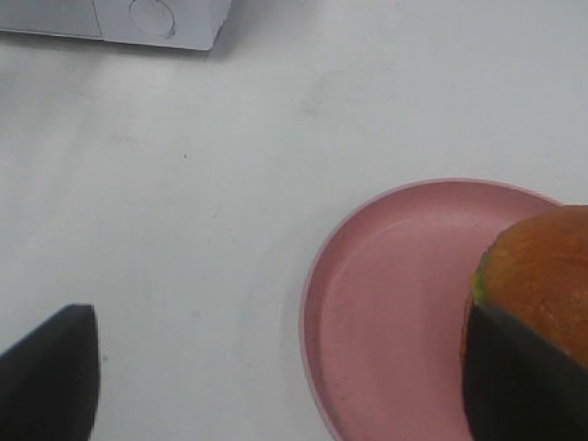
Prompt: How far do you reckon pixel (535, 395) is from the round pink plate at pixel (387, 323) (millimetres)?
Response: approx. 286 mm

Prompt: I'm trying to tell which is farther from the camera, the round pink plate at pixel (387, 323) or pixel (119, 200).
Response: pixel (119, 200)

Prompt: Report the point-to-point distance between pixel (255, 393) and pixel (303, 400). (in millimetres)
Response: approx. 27 mm

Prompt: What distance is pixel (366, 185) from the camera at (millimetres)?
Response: approx. 454 mm

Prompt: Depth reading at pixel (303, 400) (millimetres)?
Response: approx. 362 mm

